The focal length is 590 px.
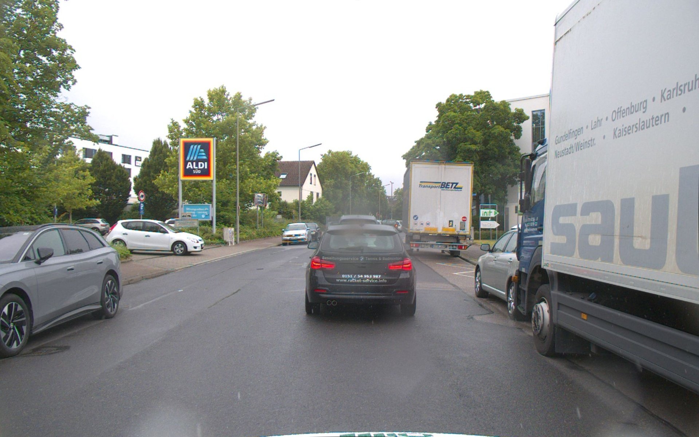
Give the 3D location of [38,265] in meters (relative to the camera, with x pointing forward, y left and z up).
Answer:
(7.60, 4.09, -0.62)

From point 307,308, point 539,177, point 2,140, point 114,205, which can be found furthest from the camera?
point 114,205

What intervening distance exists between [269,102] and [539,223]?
32.1 m

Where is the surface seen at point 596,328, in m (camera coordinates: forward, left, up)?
(5.49, -2.26, -1.01)

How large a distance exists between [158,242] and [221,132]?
71.2 ft

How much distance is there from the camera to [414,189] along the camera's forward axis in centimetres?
2377

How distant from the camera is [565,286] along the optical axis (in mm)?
6449

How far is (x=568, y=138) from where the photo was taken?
6188 millimetres

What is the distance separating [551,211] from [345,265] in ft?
10.2

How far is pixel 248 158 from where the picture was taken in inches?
1918

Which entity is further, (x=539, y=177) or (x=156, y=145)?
(x=156, y=145)

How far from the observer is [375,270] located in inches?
340

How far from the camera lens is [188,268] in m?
20.6

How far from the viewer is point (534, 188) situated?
812 centimetres

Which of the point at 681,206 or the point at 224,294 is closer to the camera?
the point at 681,206

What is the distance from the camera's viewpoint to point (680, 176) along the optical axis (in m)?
3.99

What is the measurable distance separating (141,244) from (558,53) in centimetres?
2288

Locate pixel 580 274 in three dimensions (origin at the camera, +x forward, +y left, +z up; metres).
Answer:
(5.66, -2.17, -0.54)

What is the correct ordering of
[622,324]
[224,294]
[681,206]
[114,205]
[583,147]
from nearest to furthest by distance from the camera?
[681,206], [622,324], [583,147], [224,294], [114,205]

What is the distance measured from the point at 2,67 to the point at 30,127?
485 cm

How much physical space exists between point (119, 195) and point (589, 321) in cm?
7765

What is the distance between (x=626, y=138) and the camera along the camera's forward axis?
15.7 ft

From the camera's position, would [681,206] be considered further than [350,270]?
No
